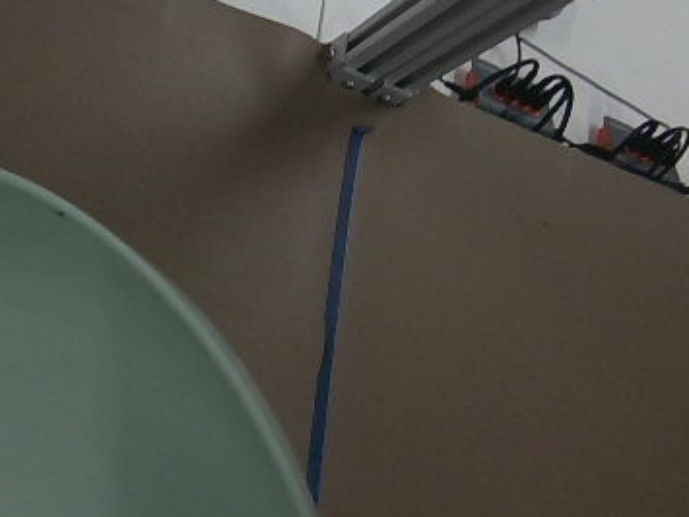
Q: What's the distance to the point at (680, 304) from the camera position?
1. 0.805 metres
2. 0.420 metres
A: 1
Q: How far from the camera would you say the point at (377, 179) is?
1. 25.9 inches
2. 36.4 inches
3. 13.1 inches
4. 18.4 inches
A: 1
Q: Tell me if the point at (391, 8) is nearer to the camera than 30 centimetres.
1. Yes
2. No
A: 2
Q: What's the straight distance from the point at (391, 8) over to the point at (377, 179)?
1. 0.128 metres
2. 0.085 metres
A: 1
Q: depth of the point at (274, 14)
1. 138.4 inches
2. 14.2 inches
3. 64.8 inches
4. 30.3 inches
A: 4
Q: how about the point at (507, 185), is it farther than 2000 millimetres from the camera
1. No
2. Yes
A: 1
